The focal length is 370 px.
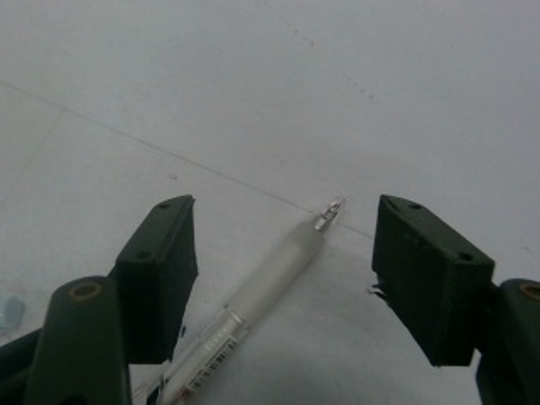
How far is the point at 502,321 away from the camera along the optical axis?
0.216 ft

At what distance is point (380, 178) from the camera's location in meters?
0.14

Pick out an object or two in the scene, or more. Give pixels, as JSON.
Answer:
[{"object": "frosted clear pen", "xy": [275, 270]}]

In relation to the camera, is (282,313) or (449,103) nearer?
(282,313)

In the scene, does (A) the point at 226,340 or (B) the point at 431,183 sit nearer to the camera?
(A) the point at 226,340

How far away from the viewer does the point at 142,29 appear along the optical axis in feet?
0.52

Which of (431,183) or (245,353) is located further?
(431,183)

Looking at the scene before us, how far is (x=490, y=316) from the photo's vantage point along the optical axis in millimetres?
70

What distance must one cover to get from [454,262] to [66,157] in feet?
0.46

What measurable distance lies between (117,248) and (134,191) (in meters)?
0.02

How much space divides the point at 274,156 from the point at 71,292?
3.80 inches

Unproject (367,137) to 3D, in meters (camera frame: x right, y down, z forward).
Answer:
(0.039, -0.026, 0.150)

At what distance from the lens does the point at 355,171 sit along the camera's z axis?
14.5 cm

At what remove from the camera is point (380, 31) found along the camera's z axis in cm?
16.3

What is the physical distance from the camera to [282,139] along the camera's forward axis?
148mm

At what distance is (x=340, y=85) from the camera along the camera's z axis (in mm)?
155

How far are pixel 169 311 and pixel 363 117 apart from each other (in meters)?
0.11

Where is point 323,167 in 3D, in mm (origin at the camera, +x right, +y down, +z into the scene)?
(21, -14, 145)
